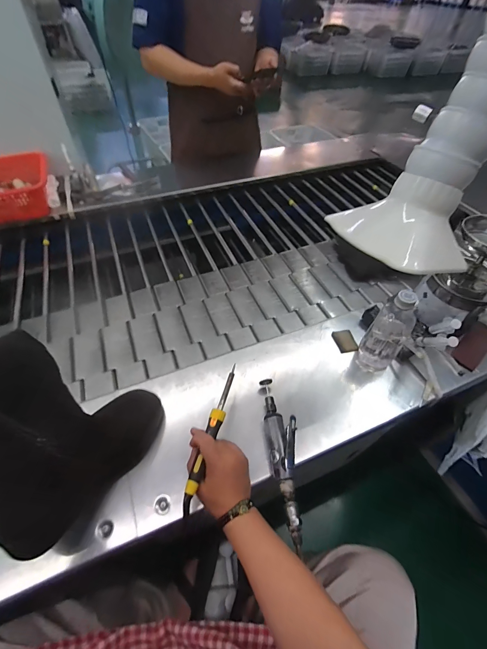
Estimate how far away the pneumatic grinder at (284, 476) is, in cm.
48.2
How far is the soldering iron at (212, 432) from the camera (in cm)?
46.7
